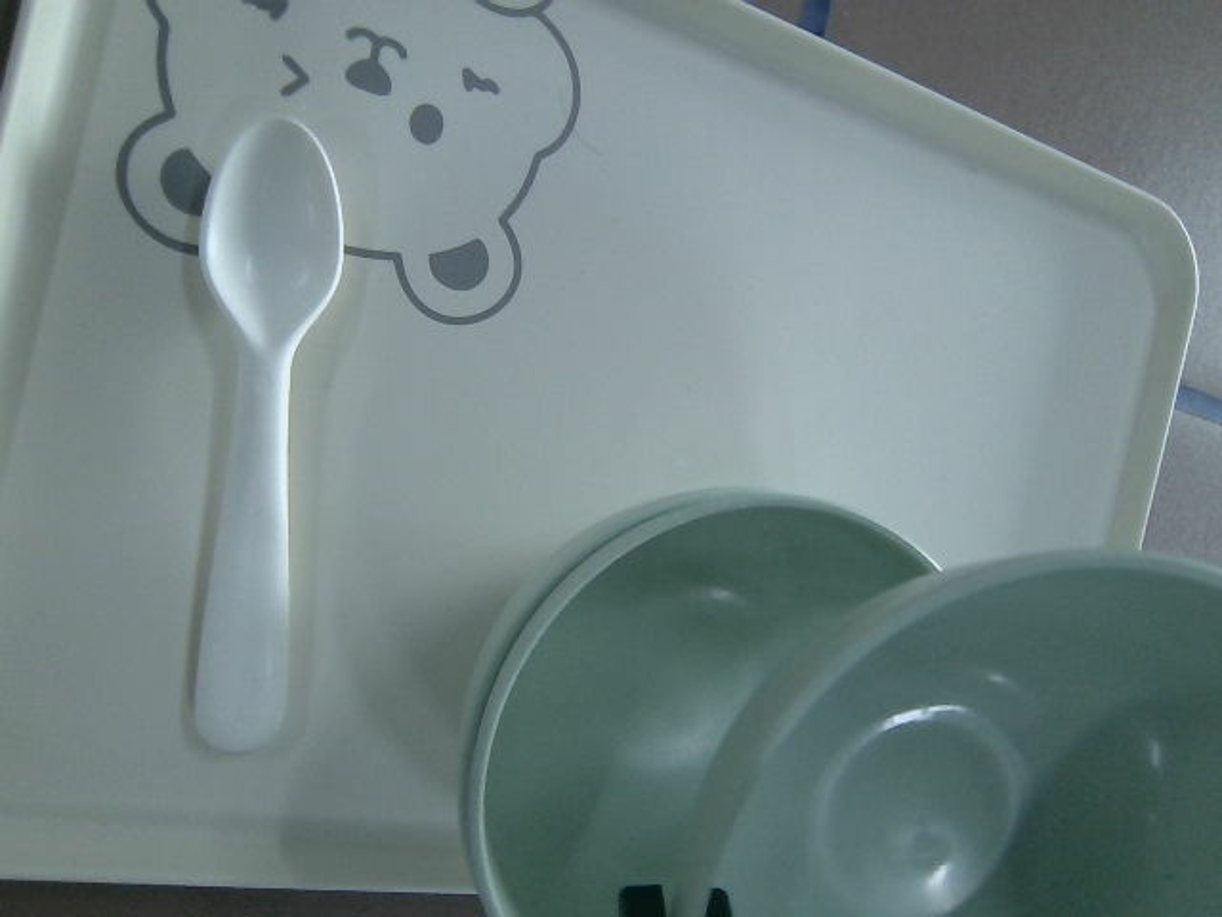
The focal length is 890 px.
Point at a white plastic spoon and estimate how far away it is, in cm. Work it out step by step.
Pixel: (273, 224)
Edge pixels: (263, 742), (274, 120)
Span in the image = √((274 − 263)² + (742 − 120)²) = 622 px
Real span ≈ 16.0 cm
Depth = focal length × real span / span in the image = 890 × 16.0 / 622 = 22.9 cm
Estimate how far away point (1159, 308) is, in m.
0.345
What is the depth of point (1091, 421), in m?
0.337
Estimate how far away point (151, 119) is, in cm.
21.6
